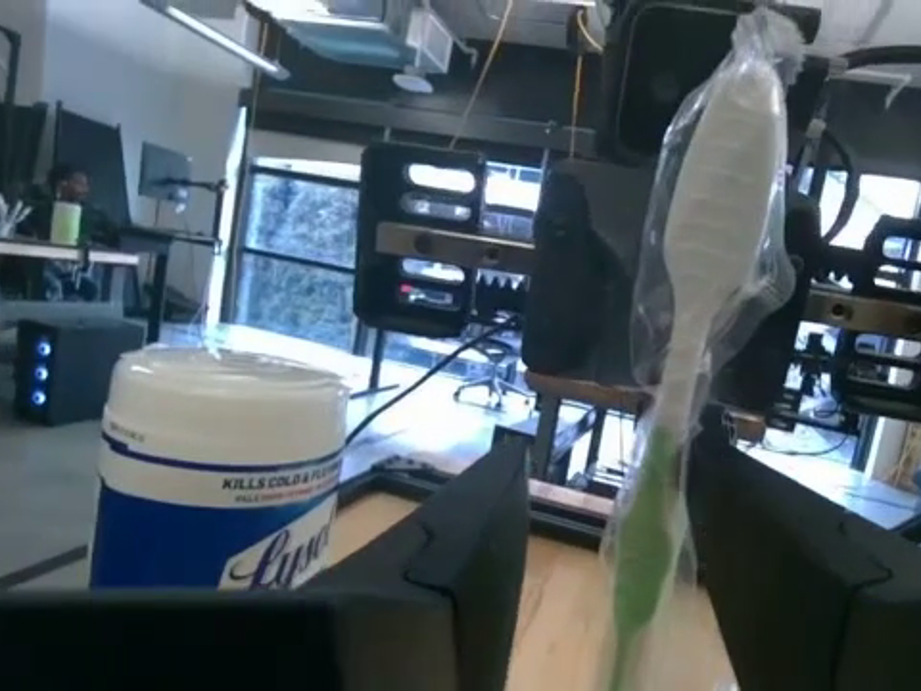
Prompt: How far to the side of the end effector does the tub at (217, 478) lie? Use a full sentence.
Response: Measured left/right from the fingertips, the tub at (217, 478) sits 0.155 metres left.

Prompt: Lining up with the toothbrush at (693, 306) — what's the left/right and up/down move for the gripper? Use a full sentence.
Response: The lateral and vertical move bringing the gripper in line with the toothbrush at (693, 306) is 0.012 metres right and 0.028 metres up.

Prompt: How far ahead along the tool axis is the tub at (217, 478) from the TCP? Use a full sentence.
Response: The forward distance from the fingertips along the gripper's pointing direction to the tub at (217, 478) is 0.132 metres.

